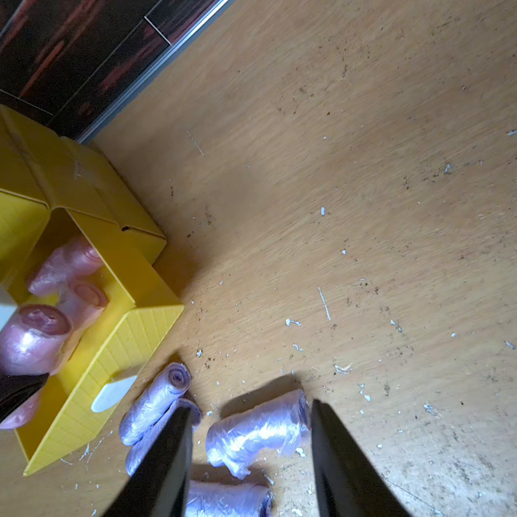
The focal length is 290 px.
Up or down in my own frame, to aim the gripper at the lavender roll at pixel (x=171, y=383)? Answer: Go down.
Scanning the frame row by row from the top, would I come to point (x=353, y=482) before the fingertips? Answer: No.
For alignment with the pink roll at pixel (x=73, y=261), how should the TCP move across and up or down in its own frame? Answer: Go 17.8cm left and 4.9cm down.
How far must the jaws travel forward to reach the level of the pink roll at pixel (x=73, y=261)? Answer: About 20.0cm along the axis.
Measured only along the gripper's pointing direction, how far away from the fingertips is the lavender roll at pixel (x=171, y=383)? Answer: Estimated 16.5cm.
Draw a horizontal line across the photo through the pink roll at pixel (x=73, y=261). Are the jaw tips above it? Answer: No.
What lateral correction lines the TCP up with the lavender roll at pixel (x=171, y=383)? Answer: Probably 8.3cm left.
